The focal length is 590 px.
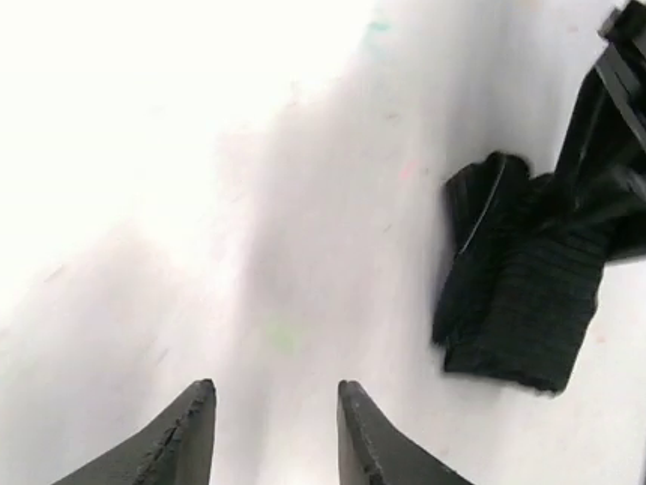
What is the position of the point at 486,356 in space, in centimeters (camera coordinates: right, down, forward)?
(7.2, 5.0, 25.5)

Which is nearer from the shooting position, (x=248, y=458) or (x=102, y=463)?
(x=102, y=463)

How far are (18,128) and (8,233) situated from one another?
0.036m

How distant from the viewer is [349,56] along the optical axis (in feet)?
0.851

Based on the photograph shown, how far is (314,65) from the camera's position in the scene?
9.92 inches

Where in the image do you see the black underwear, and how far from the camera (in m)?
[520,296], 0.252 m

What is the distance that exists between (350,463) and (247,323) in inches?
5.25

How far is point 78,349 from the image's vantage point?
207 millimetres

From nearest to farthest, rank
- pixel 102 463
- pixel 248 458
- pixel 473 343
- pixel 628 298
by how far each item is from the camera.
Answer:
pixel 102 463, pixel 248 458, pixel 473 343, pixel 628 298

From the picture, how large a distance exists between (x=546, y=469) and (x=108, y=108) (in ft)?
0.898

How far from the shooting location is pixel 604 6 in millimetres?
331

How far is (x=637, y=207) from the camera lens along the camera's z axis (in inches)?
8.38

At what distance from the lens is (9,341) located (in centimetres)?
19.7

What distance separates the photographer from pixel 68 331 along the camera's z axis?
206 mm

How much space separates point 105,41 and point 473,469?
249 mm

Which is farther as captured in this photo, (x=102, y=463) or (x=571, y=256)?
(x=571, y=256)

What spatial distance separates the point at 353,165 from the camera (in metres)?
0.258

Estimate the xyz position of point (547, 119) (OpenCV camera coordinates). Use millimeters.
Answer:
(116, -63, 310)
